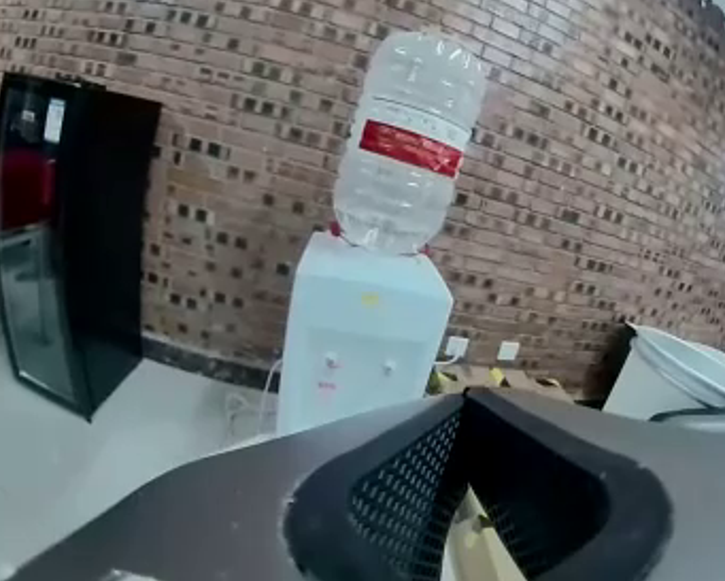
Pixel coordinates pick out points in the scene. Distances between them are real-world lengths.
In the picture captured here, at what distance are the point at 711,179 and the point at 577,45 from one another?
41.68 inches

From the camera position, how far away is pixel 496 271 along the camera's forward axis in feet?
3.78

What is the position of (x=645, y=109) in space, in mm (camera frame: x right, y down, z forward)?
(1135, -710, 832)

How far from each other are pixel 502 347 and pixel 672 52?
1.56m

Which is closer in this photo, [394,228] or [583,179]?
[394,228]

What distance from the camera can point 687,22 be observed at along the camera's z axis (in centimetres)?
61.4

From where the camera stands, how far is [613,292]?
118.9 centimetres

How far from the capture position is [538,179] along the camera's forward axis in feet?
3.26

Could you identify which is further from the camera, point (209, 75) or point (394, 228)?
point (209, 75)

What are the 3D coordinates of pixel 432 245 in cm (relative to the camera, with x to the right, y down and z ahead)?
(24.6, -15.6, 111.6)

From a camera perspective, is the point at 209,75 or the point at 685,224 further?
the point at 685,224

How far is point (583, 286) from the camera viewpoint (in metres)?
1.18

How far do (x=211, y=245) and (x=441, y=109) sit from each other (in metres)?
0.96

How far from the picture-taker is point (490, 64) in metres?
0.83

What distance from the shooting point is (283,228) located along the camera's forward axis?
1112 mm

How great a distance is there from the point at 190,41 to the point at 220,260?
0.76 metres

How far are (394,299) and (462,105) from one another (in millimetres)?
367

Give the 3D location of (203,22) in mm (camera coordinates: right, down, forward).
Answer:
(-591, -829, 829)

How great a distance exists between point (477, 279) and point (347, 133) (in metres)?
0.71

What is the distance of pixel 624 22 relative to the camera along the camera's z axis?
68.6 cm

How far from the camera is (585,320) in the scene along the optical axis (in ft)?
4.09
